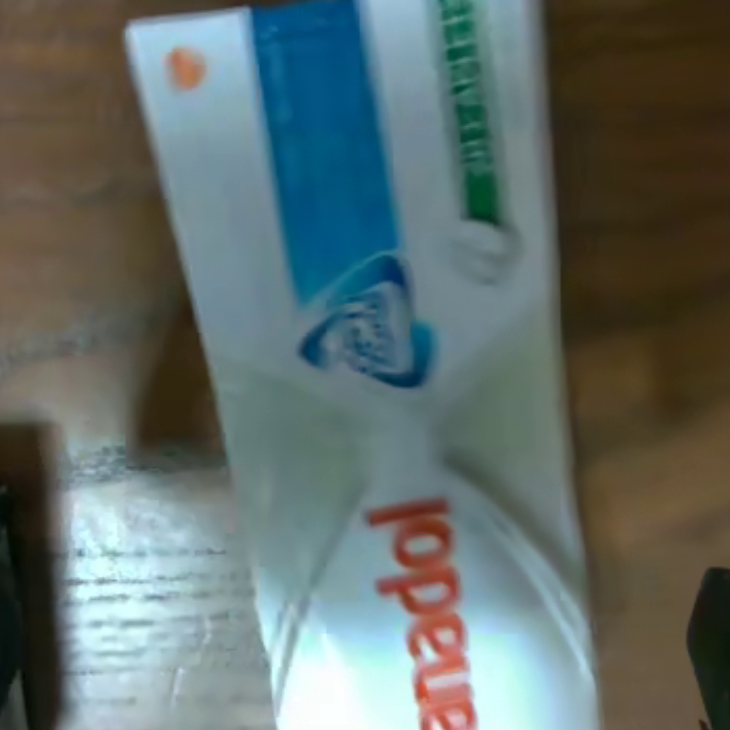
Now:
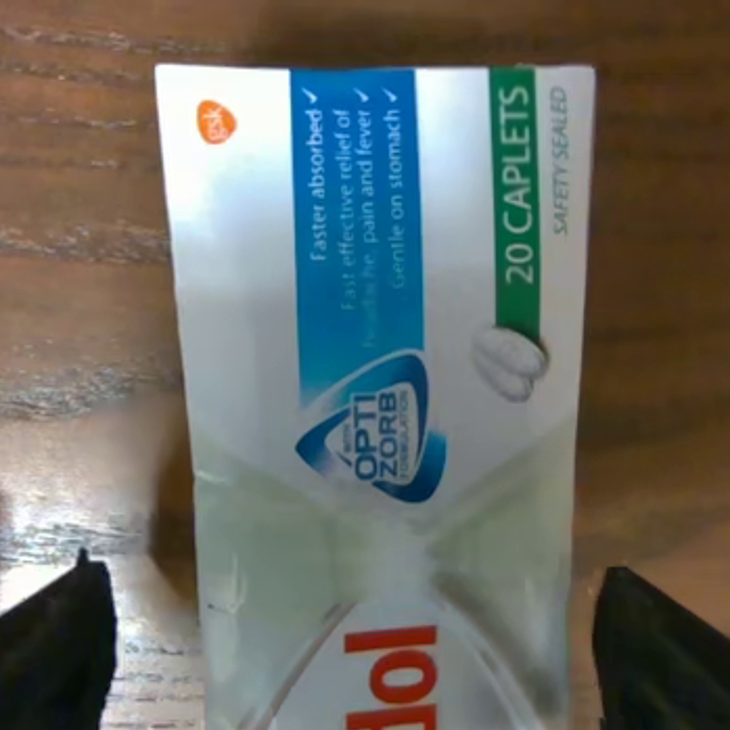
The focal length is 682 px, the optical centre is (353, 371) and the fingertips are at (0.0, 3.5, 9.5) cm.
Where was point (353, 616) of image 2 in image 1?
[369, 495]
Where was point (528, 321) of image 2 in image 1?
[493, 210]
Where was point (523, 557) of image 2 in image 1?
[519, 426]
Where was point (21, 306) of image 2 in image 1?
[49, 254]
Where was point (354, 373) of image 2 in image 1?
[340, 278]
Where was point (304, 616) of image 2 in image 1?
[328, 500]
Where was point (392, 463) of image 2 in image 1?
[384, 355]
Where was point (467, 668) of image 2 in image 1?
[480, 531]
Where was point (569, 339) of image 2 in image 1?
[534, 222]
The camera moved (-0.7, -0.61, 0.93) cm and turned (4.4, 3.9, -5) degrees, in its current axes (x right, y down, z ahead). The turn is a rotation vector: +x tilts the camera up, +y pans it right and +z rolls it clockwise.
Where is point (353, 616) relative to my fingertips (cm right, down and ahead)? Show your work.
In image 1: (369, 495)
Lens distortion: small
Corrected for the turn = (369, 495) rotated by (-4.4, -3.9, 5) degrees = (309, 549)
Shift in y = 549 − 616 = -67 px
Pixels from centre = 549 − 371 = 178 px
Depth = (focal length × move down − pixels from centre × move ahead) / shift = (682 × (-0.61) − 178 × 0.93) / (-67) = (-416.02 − 165.54) / (-67) = -581.56 / (-67) = 8.7 cm
Right of the camera = (x − centre x) × depth / focal length = (353 − 353) × 8.7 / 682 = 0.0 cm
Down from the camera = (y − centre y) × depth / focal length = (616 − 371) × 8.7 / 682 = 3.1 cm
From the fingertips = (right, down, depth) − fingertips = (0.0, 3.1, 8.7) − (0.0, 3.5, 9.5) = (0.0, -0.4, -0.8) cm
Between the fingers? yes
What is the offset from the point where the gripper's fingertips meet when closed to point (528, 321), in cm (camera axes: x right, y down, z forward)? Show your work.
In image 1: (493, 210)
Lens distortion: small
Corrected for the turn = (493, 210) rotated by (-4.4, -3.9, 5) degrees = (454, 276)
Shift in x = 454 − 528 = -74 px
Pixels from centre = 454 − 353 = 101 px
Depth = (focal length × move right − pixels from centre × move ahead) / shift = (682 × (-0.7) − 101 × 0.93) / (-74) = (-477.4 − 93.93) / (-74) = -571.33 / (-74) = 7.7 cm
Right of the camera = (x − centre x) × depth / focal length = (528 − 353) × 7.7 / 682 = 2.0 cm
Down from the camera = (y − centre y) × depth / focal length = (321 − 371) × 7.7 / 682 = -0.6 cm
From the fingertips = (right, down, depth) − fingertips = (2.0, -0.6, 7.7) − (0.0, 3.5, 9.5) = (2.0, -4.1, -1.8) cm
Between the fingers? no
